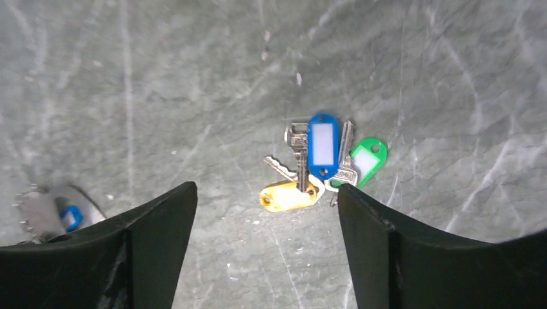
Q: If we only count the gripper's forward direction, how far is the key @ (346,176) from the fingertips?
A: 3.8 centimeters
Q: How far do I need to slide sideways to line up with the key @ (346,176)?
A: 5.6 centimeters to the right
